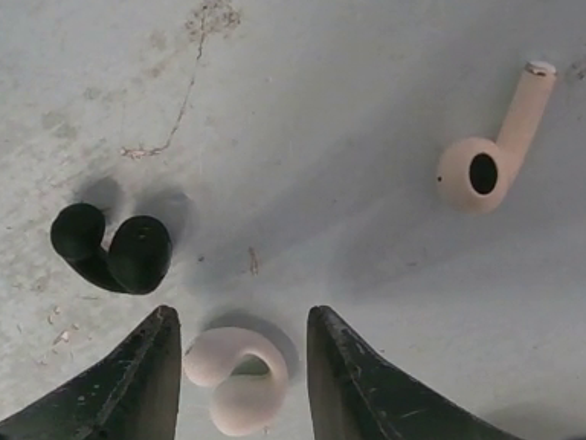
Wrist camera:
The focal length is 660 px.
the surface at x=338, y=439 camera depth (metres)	0.100
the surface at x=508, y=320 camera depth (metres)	0.159
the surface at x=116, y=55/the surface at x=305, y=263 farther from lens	surface at x=305, y=263
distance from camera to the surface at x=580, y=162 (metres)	0.140
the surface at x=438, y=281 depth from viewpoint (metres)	0.154
